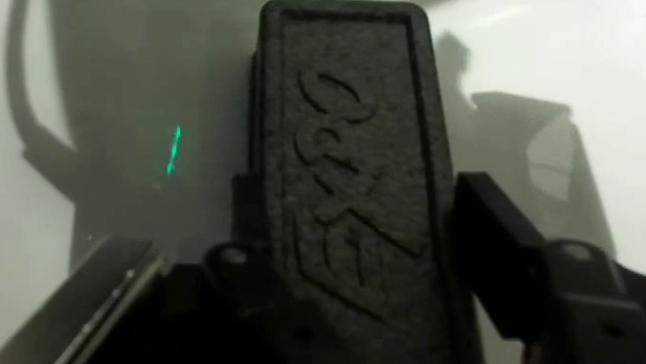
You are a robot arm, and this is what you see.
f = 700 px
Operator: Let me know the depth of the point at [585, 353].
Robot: 9.7 cm
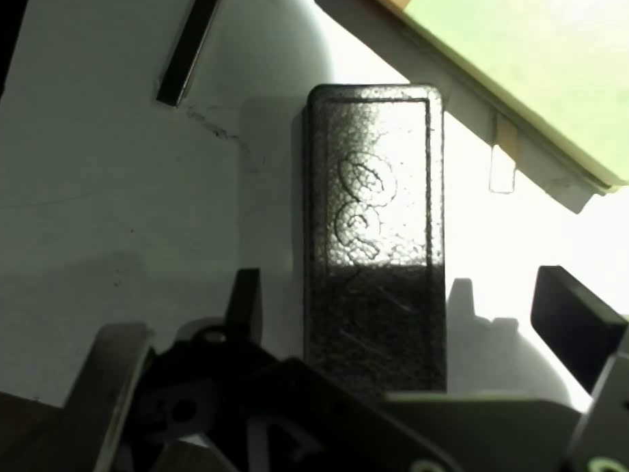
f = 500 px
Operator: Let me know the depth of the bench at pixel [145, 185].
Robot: 21.2 cm
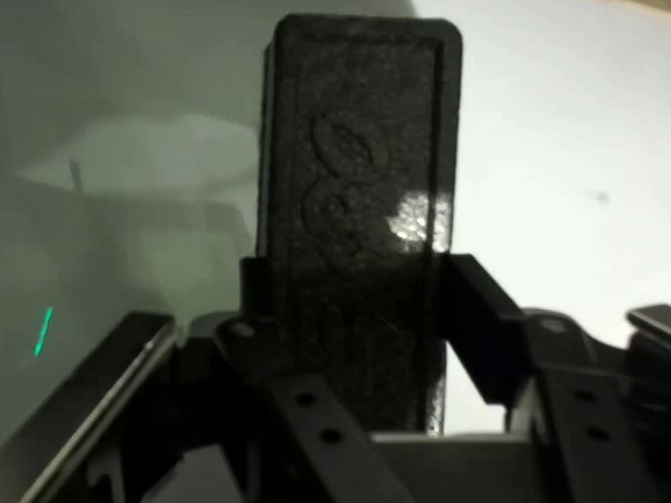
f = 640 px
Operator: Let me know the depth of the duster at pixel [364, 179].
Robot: 16.7 cm
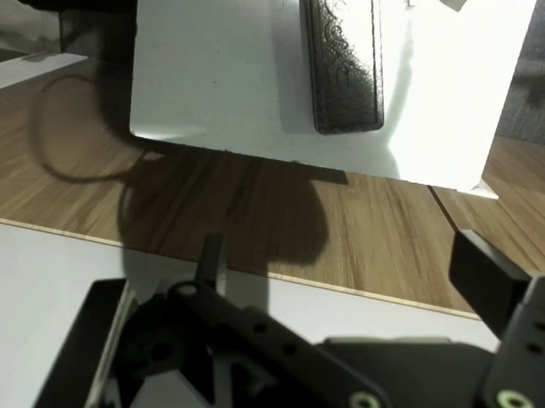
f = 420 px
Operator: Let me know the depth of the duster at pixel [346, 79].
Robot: 31.0 cm
